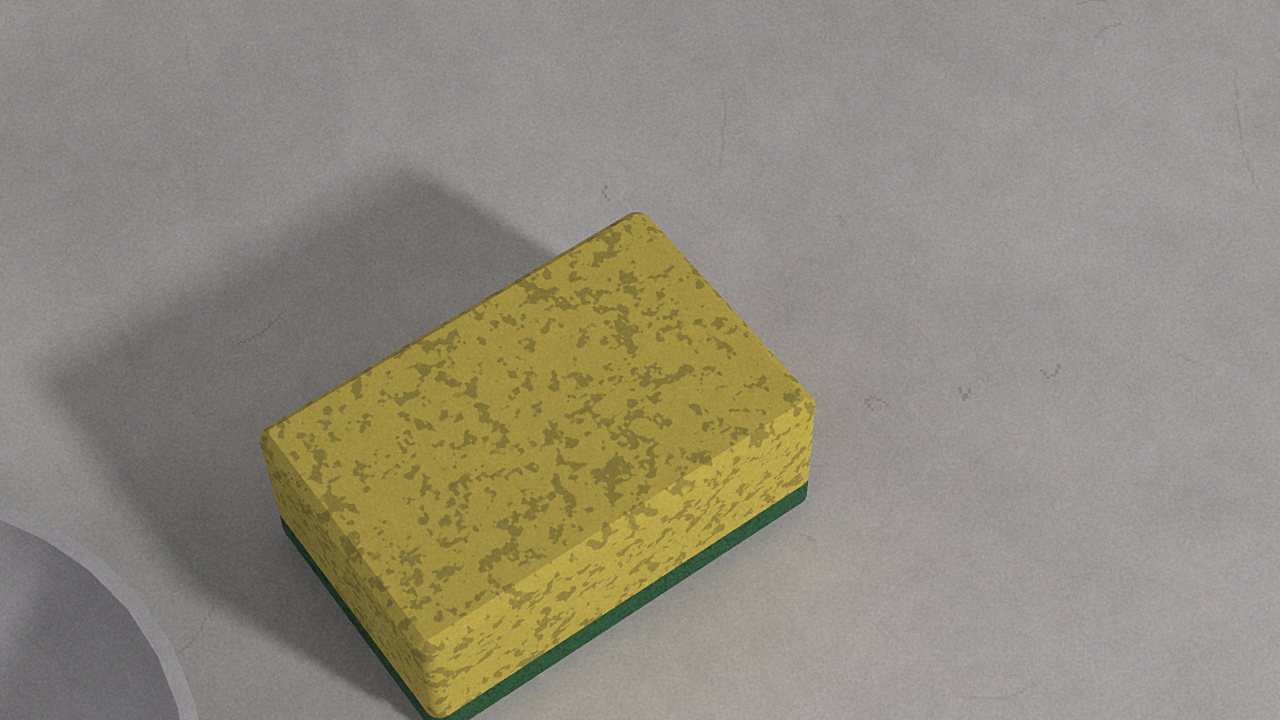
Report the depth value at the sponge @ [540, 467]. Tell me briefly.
It's 44.3cm away.
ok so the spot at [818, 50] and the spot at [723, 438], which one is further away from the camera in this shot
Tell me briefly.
My answer is the spot at [818, 50].
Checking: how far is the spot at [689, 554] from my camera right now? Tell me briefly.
The spot at [689, 554] sits about 46.3cm away.
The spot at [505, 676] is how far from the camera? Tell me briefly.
That's 45.0cm.
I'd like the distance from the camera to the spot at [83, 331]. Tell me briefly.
50.4cm or so.
